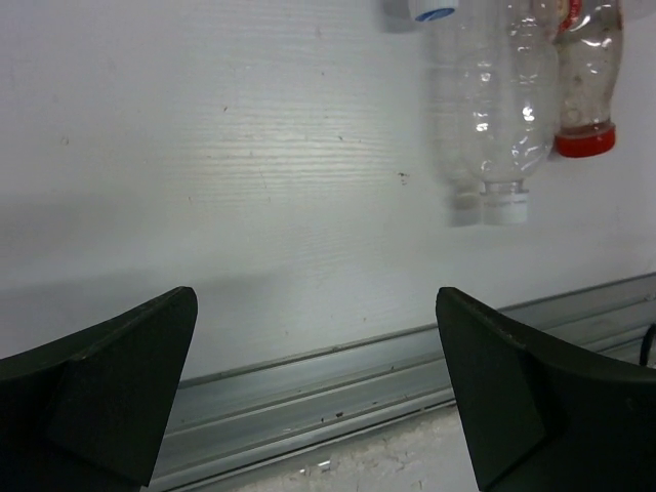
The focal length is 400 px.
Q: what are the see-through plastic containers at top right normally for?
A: holding drinks
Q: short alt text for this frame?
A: Gripper view of bottles on a white surface
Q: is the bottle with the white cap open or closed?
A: closed, cap on
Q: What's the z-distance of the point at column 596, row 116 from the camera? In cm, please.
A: 29.8 centimetres.
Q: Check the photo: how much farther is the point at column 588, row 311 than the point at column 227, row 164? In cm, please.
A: 14.3 centimetres.
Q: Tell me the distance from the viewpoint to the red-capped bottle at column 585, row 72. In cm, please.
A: 28.5 centimetres.
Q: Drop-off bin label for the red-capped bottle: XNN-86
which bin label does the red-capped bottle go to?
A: It goes to the bin labelled XNN-86.
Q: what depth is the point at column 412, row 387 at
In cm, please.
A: 30.7 centimetres.
